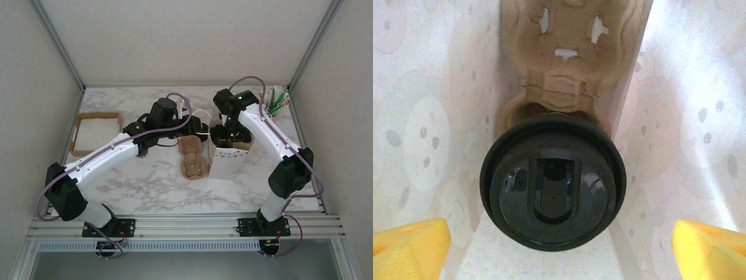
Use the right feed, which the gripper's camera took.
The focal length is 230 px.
1. How far are the gripper fingertips from the takeout coffee at (554, 189) in cm?
3.2
2. What left-right shift would put the TCP in line with the brown carrier at (568, 41) in cm? Positive means left.
-0.6
3. how far forward along the gripper's axis is the brown carrier at (568, 41) relative to the finger tips
(in cm)
17.2
